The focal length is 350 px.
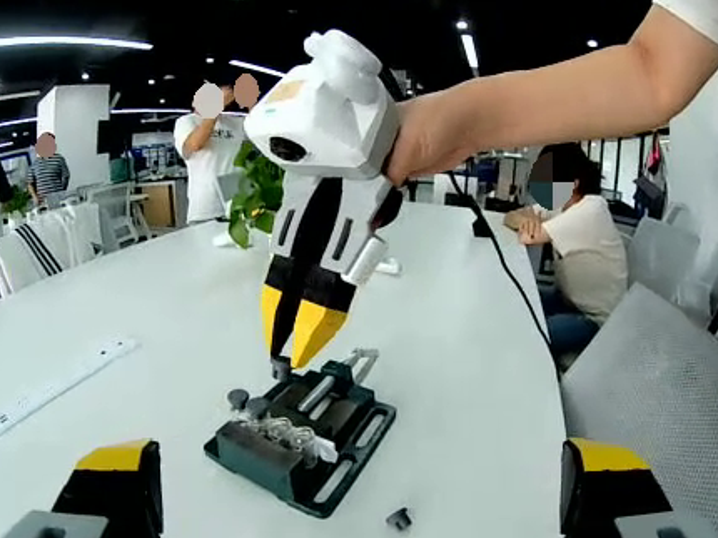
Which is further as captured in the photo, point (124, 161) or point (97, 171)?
point (97, 171)

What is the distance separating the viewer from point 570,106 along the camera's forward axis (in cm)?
20.9

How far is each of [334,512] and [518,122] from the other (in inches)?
13.01

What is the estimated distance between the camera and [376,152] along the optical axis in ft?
0.660

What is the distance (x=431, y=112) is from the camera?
0.219 m

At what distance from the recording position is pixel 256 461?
234 mm

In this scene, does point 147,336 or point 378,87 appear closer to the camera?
point 378,87

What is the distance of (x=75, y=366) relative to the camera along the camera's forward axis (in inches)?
14.59

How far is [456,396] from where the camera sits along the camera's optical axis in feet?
1.235

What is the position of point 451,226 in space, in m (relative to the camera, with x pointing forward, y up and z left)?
(1.333, 0.169, -0.360)

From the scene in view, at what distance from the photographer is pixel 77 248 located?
83.9 cm

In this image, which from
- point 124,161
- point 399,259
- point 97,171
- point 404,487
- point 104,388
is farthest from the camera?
point 97,171

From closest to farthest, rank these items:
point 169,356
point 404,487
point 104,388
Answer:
point 404,487, point 104,388, point 169,356

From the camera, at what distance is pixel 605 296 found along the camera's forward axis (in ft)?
3.357

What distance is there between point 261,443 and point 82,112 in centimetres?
591.5

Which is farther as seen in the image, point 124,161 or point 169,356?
point 124,161

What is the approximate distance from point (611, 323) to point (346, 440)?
0.333m

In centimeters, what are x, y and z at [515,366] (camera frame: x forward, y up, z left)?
(43.2, -13.0, -21.3)

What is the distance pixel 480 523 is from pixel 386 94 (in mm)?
316

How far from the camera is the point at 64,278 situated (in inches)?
27.99

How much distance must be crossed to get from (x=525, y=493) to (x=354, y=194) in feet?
0.929

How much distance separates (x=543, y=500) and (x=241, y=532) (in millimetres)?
254

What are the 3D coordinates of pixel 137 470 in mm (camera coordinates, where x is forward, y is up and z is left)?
(69, -53, 60)
